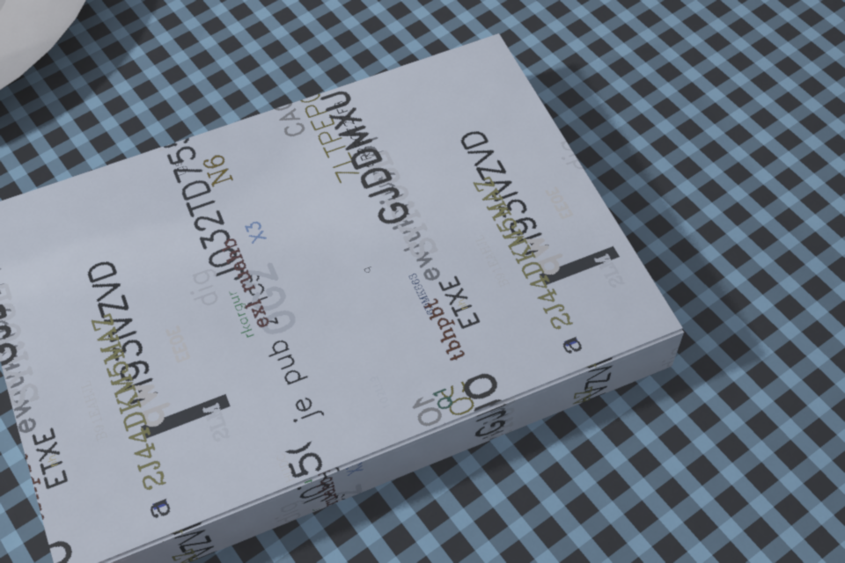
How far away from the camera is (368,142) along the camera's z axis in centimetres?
38.7

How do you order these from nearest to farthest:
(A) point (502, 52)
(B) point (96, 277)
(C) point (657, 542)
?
(C) point (657, 542)
(B) point (96, 277)
(A) point (502, 52)

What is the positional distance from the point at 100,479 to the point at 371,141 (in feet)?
0.46

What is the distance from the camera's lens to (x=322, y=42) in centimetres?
44.2

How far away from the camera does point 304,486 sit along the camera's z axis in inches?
12.90

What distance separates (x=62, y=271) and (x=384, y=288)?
10.0cm

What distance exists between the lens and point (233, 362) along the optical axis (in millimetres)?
346

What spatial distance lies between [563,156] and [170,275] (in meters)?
0.13

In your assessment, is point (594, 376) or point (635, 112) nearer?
point (594, 376)

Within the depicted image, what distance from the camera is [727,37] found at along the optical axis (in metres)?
0.44

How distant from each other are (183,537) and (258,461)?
0.03 m

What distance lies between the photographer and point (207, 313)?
355 mm

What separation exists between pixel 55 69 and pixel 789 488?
0.979 ft

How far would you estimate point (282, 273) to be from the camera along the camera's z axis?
0.36 metres

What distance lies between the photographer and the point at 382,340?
34.9 centimetres

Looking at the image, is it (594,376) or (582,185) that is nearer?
(594,376)

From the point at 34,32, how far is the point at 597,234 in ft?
0.72

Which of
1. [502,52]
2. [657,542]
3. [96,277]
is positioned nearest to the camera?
[657,542]

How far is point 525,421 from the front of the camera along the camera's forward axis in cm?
35.6

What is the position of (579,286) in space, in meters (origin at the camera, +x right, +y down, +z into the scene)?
(0.048, 0.001, 0.357)

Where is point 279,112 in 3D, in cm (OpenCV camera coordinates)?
(-4.8, -5.7, 39.5)

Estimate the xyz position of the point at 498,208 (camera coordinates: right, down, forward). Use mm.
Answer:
(24, -23, 373)
